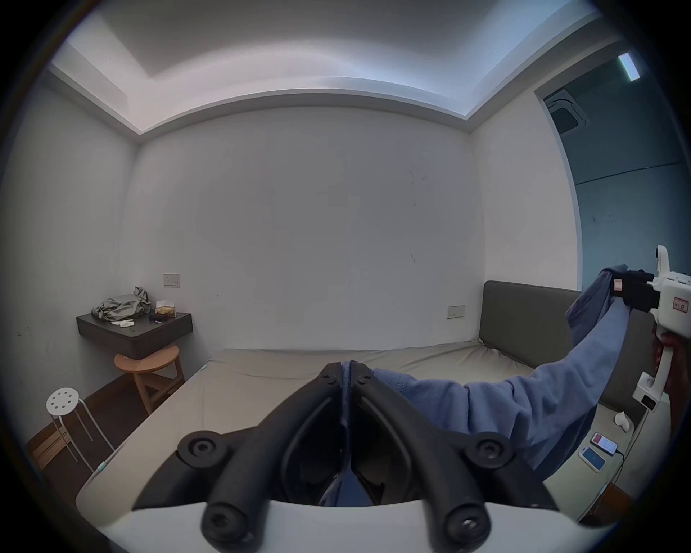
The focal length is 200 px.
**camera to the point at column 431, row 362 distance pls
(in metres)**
Estimated at 1.143 m.

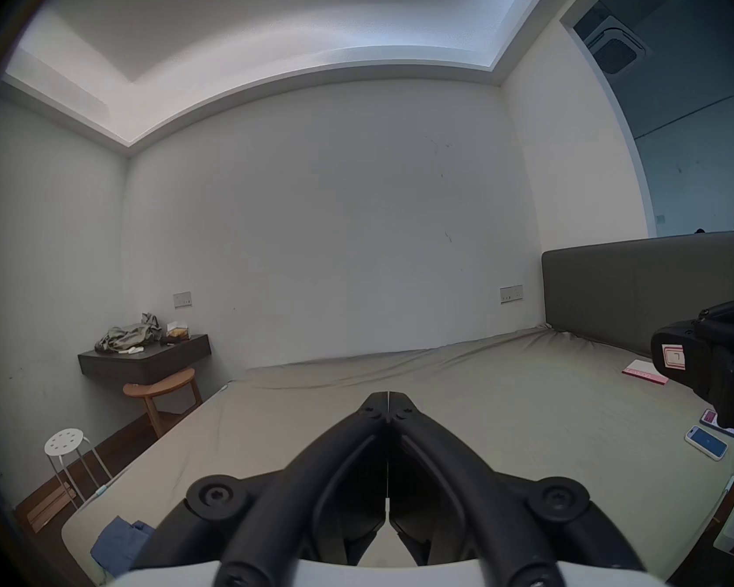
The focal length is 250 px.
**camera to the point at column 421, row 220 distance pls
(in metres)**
Estimated at 1.390 m.

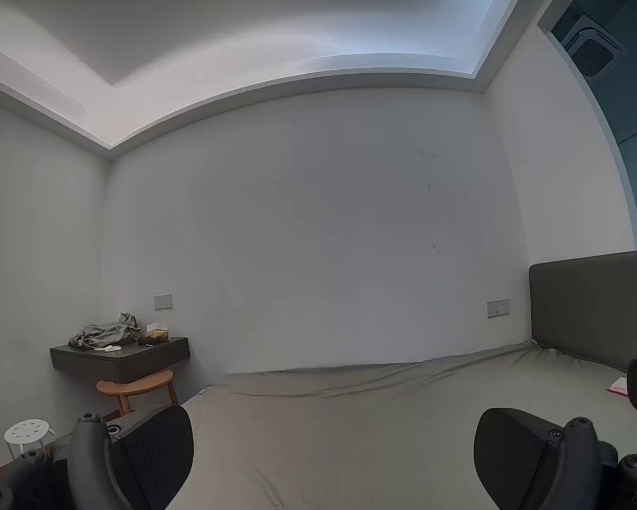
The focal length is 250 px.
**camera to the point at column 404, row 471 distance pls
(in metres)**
Estimated at 0.444 m.

